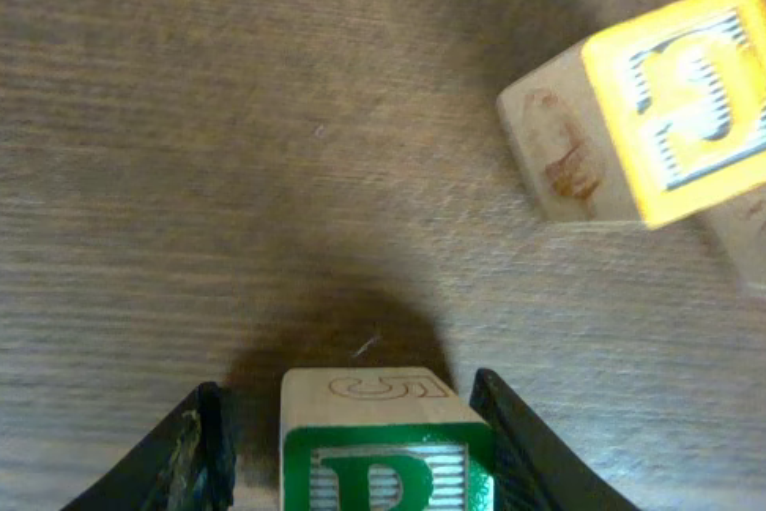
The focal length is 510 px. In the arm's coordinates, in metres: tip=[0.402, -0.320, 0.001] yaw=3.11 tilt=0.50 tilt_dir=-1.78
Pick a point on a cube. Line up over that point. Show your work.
Cube: pixel (656, 119)
Spot straight below the gripper: (328, 409)
Gap right in the image ≈ 0.047 m
Gap up in the image ≈ 0.051 m
Image right, in the arm's axes = (cos(yaw), sin(yaw)) = (cos(3.11), sin(3.11)) = (-1.000, 0.032)
Image up, in the arm's axes = (-sin(yaw), cos(yaw)) = (-0.032, -1.000)
Move = gap right × image right + gap up × image up = 0.047 × (-1.000, 0.032) + 0.051 × (-0.032, -1.000) = (-0.049, -0.049) m
New position = tip + move = (0.402, -0.320) + (-0.049, -0.049) = (0.353, -0.369) m
Distance to move = √((-0.049)² + (-0.049)²) = 0.069 m
Already lined up (within 0.02 m)? 0.069 ≥ 0.02, so no
